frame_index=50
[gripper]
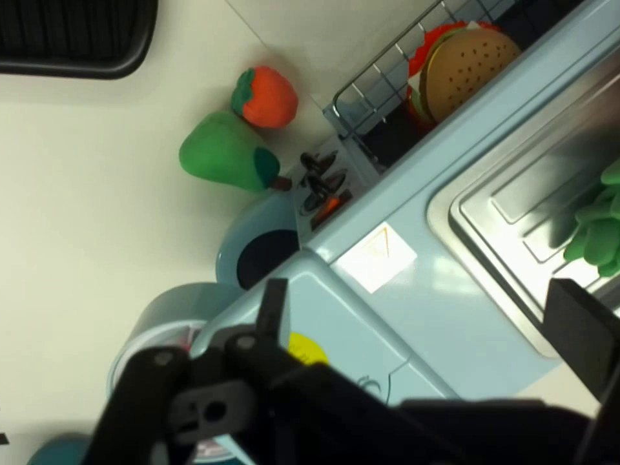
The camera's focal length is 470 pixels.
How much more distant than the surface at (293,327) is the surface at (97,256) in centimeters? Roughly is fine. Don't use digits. nineteen centimetres
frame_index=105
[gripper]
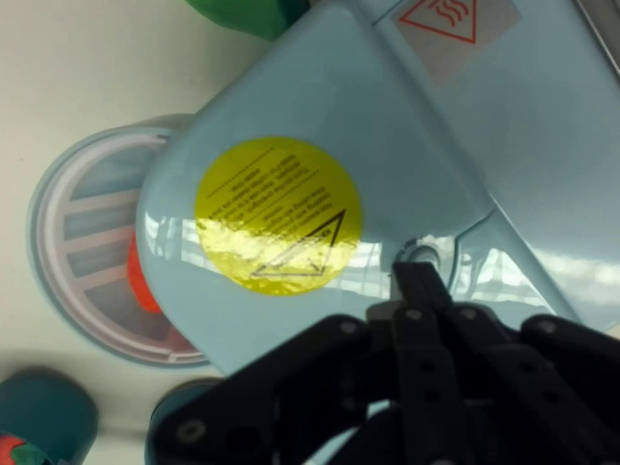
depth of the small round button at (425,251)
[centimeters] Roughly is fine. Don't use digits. eighteen centimetres
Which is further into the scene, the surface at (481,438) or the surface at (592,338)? the surface at (592,338)
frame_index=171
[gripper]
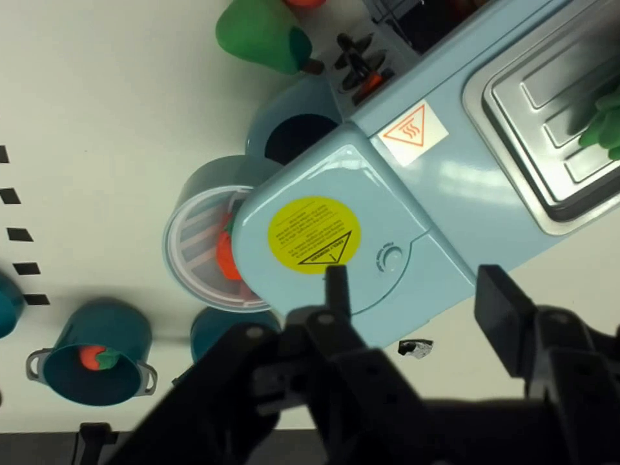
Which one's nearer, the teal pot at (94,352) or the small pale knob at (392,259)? the small pale knob
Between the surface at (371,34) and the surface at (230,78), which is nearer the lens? the surface at (371,34)
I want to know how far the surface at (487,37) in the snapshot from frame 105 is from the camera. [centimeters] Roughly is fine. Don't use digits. sixteen centimetres
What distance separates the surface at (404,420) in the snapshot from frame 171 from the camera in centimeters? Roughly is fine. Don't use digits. eight centimetres
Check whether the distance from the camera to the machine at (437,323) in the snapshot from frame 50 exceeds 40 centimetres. no
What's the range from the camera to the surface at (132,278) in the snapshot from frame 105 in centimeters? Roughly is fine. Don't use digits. twenty-two centimetres
